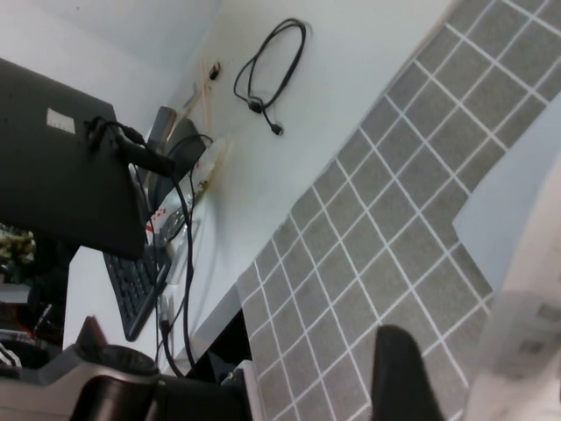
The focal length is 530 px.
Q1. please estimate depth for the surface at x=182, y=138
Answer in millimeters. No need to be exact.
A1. around 974 millimetres

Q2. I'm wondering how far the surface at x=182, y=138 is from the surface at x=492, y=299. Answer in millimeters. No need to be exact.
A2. around 725 millimetres

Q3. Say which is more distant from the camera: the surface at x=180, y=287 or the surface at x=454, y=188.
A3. the surface at x=180, y=287

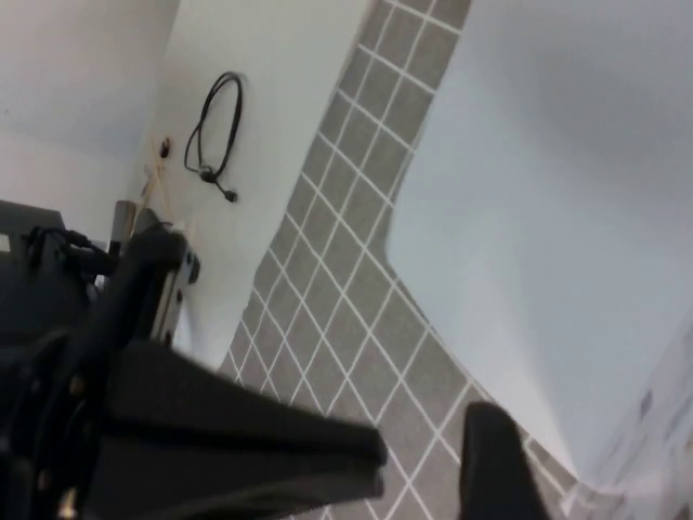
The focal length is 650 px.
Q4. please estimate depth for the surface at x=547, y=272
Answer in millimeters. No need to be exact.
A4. around 331 millimetres

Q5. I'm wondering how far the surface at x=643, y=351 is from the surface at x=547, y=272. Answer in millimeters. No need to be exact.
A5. around 68 millimetres

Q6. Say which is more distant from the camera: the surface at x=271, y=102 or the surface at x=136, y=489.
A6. the surface at x=271, y=102

